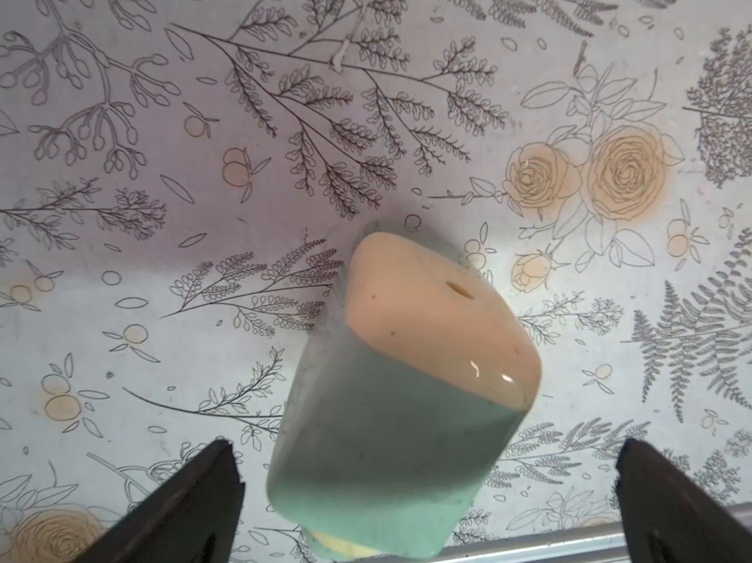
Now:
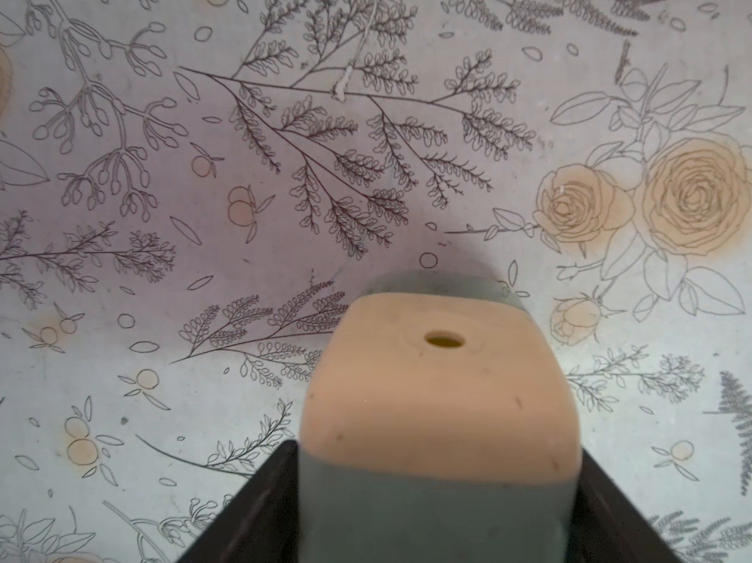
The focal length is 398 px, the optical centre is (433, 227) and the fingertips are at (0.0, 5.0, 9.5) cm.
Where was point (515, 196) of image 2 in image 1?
[489, 167]
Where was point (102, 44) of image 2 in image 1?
out of view
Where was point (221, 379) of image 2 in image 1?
[213, 331]
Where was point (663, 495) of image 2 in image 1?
[587, 407]
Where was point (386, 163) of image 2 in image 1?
[378, 133]
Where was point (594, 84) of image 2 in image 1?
[557, 75]
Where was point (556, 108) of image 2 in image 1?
[526, 93]
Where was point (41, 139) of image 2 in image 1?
[8, 88]
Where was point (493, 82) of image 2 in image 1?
[475, 66]
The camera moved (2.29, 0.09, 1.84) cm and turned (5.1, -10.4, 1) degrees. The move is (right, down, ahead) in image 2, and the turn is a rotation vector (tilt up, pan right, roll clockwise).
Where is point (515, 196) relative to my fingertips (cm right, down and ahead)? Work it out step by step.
Match in image 1: (489, 167)
Lens distortion: small
Corrected for the turn = (489, 167) rotated by (-5.1, 10.4, -1) degrees = (564, 199)
Shift in x = 564 - 515 = 49 px
Pixels from centre = 564 - 433 = 131 px
Depth = (focal length * move right - pixels from centre * move ahead) / shift = (398 * 2.29 - 131 * 1.84) / 49 = (911.42 - 241.04) / 49 = 670.38 / 49 = 13.7 cm
Right of the camera = (x - centre x) * depth / focal length = (515 - 433) * 13.7 / 398 = 2.8 cm
Down from the camera = (y - centre y) * depth / focal length = (196 - 227) * 13.7 / 398 = -1.1 cm
From the fingertips = (right, down, depth) - fingertips = (2.8, -1.1, 13.7) - (0.0, 5.0, 9.5) = (2.8, -6.1, 4.2) cm
Would closing now pinch that exact spot? no
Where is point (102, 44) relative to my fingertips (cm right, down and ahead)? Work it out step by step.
Match in image 1: out of view, so can't triangulate
Estimated depth: about 13.5 cm
Right of the camera: about -11.2 cm
Down from the camera: about -5.9 cm
From the fingertips = (right, down, depth) - fingertips = (-11.2, -5.9, 13.5) - (0.0, 5.0, 9.5) = (-11.2, -10.9, 4.0) cm
Would closing now pinch that exact spot? no
